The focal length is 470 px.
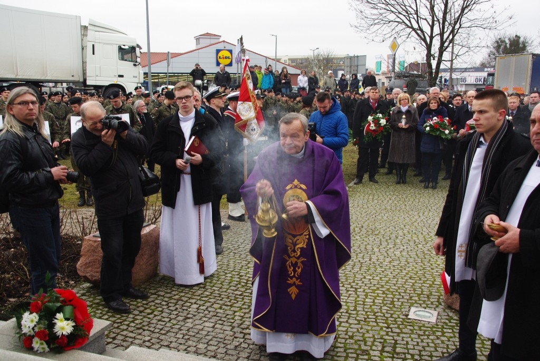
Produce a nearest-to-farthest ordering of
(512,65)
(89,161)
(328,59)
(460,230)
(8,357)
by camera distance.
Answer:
1. (8,357)
2. (460,230)
3. (89,161)
4. (512,65)
5. (328,59)

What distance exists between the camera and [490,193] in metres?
3.28

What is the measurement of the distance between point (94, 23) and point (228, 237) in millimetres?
19178

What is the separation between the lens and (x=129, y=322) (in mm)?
4508

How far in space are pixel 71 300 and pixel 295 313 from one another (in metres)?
1.64

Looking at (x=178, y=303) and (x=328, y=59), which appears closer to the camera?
(x=178, y=303)

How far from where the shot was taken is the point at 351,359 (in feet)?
12.5

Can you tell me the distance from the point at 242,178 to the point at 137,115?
328 centimetres

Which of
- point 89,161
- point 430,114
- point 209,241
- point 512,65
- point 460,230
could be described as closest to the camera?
point 460,230

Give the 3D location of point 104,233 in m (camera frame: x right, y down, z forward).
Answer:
(-1.59, 0.51, 4.55)

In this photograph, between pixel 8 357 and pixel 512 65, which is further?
pixel 512 65

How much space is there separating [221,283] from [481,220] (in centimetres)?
327

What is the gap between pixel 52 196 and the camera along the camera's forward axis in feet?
13.2

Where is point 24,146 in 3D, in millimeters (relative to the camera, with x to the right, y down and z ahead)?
(-2018, -277, 3893)

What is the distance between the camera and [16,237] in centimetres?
671

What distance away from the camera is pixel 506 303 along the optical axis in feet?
9.11

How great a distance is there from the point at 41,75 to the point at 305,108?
56.1 feet

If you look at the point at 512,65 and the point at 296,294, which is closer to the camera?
the point at 296,294

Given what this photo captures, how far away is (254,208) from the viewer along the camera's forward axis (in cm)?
379

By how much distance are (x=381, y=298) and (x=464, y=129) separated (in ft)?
22.0

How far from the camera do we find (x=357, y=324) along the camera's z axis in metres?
4.42

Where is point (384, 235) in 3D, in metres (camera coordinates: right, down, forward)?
(1.77, 0.85, 7.34)

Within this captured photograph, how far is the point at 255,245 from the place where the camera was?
3.84m
